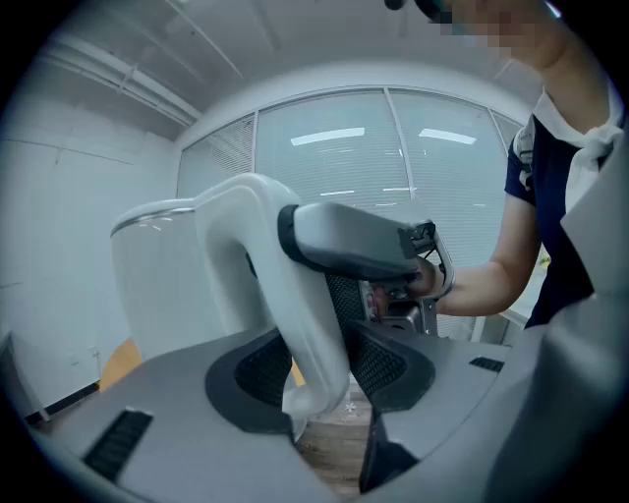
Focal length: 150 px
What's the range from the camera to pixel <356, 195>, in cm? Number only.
85.6

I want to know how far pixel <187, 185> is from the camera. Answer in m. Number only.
1.183

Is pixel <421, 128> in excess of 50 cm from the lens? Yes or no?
yes

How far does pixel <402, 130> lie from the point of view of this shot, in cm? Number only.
74.7

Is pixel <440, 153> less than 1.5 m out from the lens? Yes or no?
yes

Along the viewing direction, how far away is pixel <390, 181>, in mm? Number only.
802

